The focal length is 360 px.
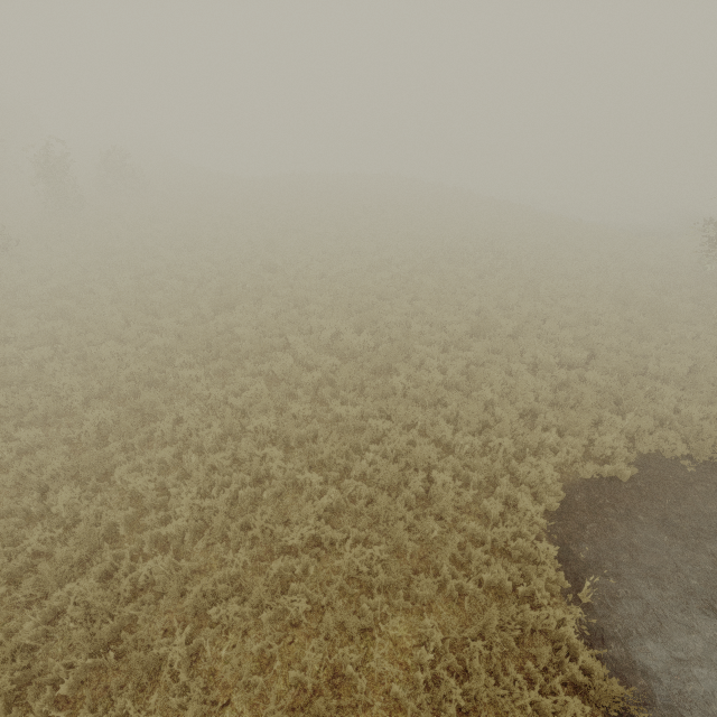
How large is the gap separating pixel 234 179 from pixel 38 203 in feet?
46.7

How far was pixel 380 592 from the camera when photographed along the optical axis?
19.4 feet

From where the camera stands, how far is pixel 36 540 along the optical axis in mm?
5895

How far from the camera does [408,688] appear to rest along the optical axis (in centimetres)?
496

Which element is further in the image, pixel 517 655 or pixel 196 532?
pixel 196 532

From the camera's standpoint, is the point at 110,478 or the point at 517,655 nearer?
the point at 517,655

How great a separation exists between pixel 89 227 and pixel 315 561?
21.5 m

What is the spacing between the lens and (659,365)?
11.8 m

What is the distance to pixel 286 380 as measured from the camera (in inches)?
395

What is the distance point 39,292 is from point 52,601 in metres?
12.1

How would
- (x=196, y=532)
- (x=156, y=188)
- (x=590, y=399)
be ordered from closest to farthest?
1. (x=196, y=532)
2. (x=590, y=399)
3. (x=156, y=188)

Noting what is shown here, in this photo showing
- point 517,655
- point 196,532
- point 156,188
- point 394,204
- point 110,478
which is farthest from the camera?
point 156,188

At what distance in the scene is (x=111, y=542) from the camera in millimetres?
6352

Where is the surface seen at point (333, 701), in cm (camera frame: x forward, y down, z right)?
(455, 436, -32)

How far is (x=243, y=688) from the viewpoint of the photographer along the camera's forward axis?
485 centimetres

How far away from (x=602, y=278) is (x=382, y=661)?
18.0 m

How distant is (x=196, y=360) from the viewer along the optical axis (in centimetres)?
1050

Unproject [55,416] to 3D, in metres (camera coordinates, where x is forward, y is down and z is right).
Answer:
(8.63, 1.39, -7.30)

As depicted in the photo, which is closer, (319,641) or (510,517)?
(319,641)
